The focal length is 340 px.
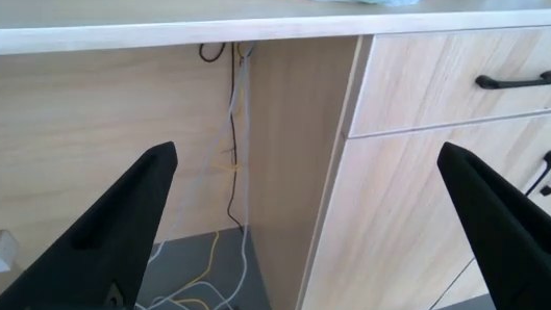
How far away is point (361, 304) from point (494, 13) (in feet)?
2.343

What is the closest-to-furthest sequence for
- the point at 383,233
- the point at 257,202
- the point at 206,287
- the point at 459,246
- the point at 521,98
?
the point at 521,98 < the point at 383,233 < the point at 459,246 < the point at 257,202 < the point at 206,287

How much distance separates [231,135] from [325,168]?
56.8cm

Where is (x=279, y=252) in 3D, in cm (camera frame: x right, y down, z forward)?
(1.3, 24.3, 85.4)

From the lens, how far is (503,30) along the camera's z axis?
0.394 metres

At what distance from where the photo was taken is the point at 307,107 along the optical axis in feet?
1.719

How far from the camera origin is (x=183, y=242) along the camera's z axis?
124.6 centimetres

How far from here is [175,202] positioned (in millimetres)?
1146

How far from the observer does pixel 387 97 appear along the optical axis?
41.2 cm

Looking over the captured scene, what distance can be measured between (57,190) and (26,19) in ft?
2.809

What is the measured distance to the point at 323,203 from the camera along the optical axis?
52.9 centimetres

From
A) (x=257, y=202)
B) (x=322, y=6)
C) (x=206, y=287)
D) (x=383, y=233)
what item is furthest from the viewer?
(x=206, y=287)

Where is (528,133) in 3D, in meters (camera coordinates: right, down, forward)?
(0.410, -0.034, 0.546)

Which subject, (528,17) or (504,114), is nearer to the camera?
(528,17)

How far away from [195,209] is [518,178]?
93.0 cm

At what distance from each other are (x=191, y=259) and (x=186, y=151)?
42.1cm

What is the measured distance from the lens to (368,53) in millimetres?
364

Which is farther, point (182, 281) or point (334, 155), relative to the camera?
point (182, 281)

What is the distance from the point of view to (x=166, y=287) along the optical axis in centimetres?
113.7

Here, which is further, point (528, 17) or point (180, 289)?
point (180, 289)

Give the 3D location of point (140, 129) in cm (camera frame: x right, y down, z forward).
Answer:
(-35.8, -6.7, 93.3)

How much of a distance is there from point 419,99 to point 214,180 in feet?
2.634

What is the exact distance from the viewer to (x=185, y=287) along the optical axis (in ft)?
3.735
